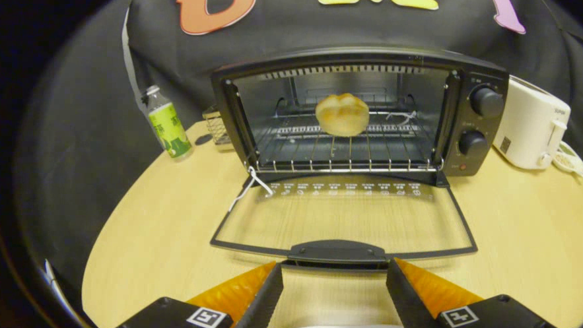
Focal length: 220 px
<question>Could you estimate how far the point at (312, 92) is from the camera, in cm? Leave out the unit.</question>
<answer>41.8</answer>
<question>Could you estimate how far the point at (335, 311) is from the camera, in cm? Leave out the unit.</question>
<answer>14.5</answer>
<question>Could you estimate how far the point at (222, 298) is from the camera, in cm? Leave out the unit.</question>
<answer>8.9</answer>
<question>Could you estimate how far the point at (308, 318) is from the camera, in cm? Leave out the unit.</question>
<answer>14.4</answer>
<question>Could you estimate how far the point at (418, 325) is from the camera, in cm? Leave out the unit.</question>
<answer>5.8</answer>
<question>Could you estimate how far the point at (187, 80) is from the camera, in cm? Leave out the unit.</question>
<answer>61.2</answer>
<question>How far away does the point at (244, 154) sit from the point where this was shot, in cm? Leave out the unit.</question>
<answer>28.1</answer>
